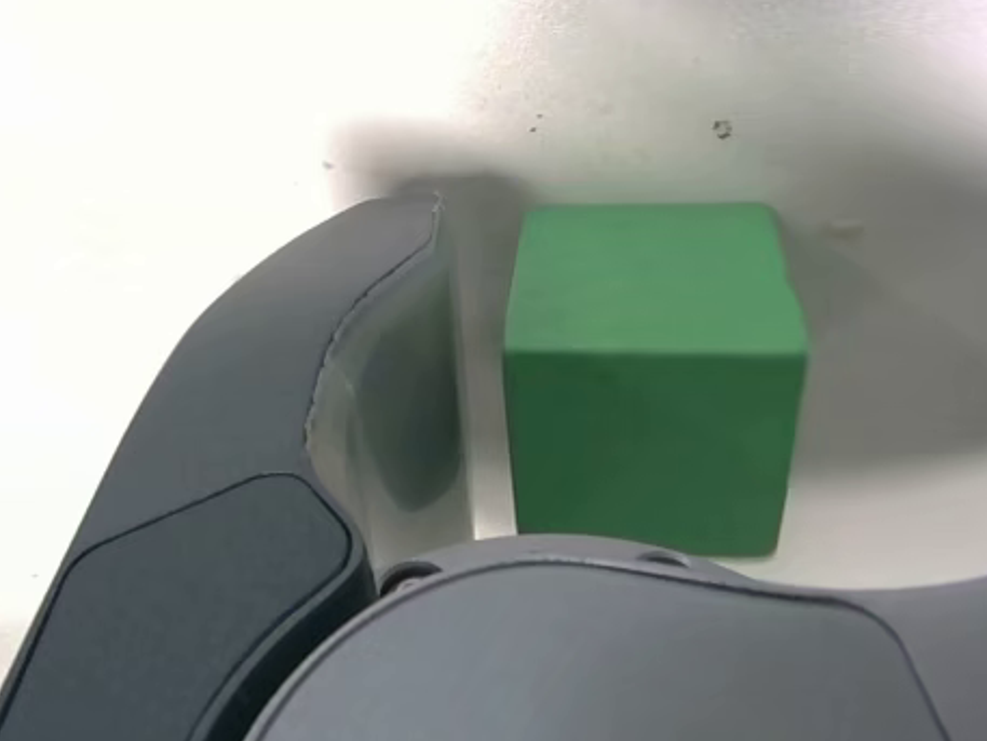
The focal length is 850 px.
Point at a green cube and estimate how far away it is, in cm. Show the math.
Pixel: (655, 374)
Edges: (505, 354), (801, 388)
Size in pixels = sqrt((801 - 505)^2 + (388 - 354)^2) = 298 px
Physical size: about 3.7 cm
Depth = focal length * physical size / size in pixels = 850 * 3.7 / 298 = 10.6 cm
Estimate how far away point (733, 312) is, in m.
0.110
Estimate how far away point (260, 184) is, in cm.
15.1
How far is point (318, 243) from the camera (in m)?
0.106
